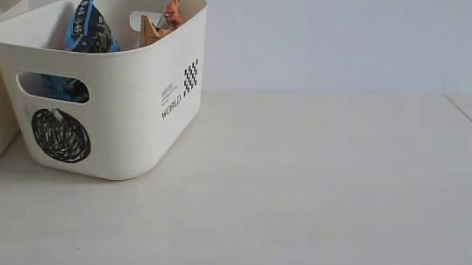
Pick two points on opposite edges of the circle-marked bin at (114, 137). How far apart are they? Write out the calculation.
True size ≈ 22.9 cm
Edge pixels: (7, 87), (200, 87)
Size in pixels = 200 − 7 = 193 px
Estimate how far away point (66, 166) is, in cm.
46.9
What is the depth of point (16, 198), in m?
0.444
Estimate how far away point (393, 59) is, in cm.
62.9
